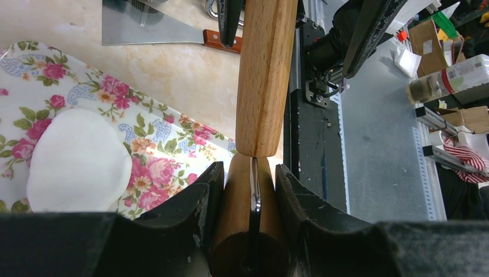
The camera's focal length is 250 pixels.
Query: Pick the item nearer the photo's right edge: the dumpling wrapper @ (80, 163) or the wooden roller @ (269, 27)?
Result: the wooden roller
Query: If the wooden roller @ (269, 27) drifted to the right in the image, would it gain clearance from the dumpling wrapper @ (80, 163)?
Result: yes
Query: A laser rangefinder at the camera fires one pulse that strikes both the wooden roller @ (269, 27) and the dumpling wrapper @ (80, 163). Does the reflection off the wooden roller @ (269, 27) come back later?
Result: no
Query: A shout from the camera bounces off each object. Which of the dumpling wrapper @ (80, 163) or the wooden roller @ (269, 27) sends its echo back quicker?
Result: the wooden roller
Query: With y pointing up, when moving the mouse from the wooden roller @ (269, 27) to the dumpling wrapper @ (80, 163), is the vertical offset negative or positive?
Result: negative
